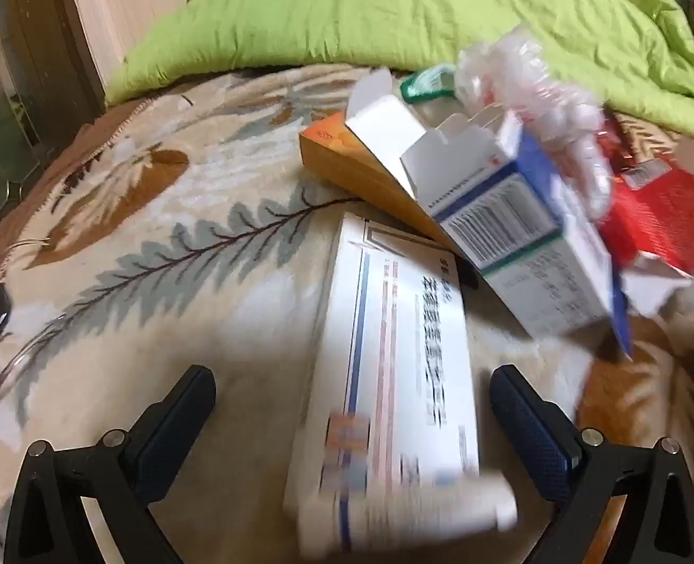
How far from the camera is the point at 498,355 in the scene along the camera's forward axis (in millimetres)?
111

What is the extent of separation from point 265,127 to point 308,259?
170 mm

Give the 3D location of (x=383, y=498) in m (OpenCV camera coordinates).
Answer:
(0.008, 0.052, 0.064)

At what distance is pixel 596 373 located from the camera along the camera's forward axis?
0.10 metres

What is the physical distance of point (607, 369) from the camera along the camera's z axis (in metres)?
0.10

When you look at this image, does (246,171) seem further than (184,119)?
No

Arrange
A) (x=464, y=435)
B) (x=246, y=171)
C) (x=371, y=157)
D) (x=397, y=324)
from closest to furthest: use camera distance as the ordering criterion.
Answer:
(x=464, y=435) < (x=397, y=324) < (x=371, y=157) < (x=246, y=171)

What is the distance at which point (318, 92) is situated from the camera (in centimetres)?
29.6

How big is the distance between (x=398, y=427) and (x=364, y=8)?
0.43m

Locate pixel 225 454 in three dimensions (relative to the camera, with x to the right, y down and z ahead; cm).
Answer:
(-4.2, 5.9, 9.4)

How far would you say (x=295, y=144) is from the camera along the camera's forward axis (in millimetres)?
218

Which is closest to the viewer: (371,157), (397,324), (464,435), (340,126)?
(464,435)

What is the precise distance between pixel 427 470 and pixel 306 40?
1.396 ft

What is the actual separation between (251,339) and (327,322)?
4.1 centimetres

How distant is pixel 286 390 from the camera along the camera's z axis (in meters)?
0.11

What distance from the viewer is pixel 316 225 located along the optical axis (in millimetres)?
159

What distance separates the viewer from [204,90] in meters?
0.35

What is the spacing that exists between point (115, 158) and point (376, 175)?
0.29m

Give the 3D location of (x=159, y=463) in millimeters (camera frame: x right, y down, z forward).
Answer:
(-50, 48, 65)

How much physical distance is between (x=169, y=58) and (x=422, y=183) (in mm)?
447

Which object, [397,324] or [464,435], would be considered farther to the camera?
[397,324]

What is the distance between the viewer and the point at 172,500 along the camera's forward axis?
8.2 cm

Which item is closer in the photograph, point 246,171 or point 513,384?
point 513,384
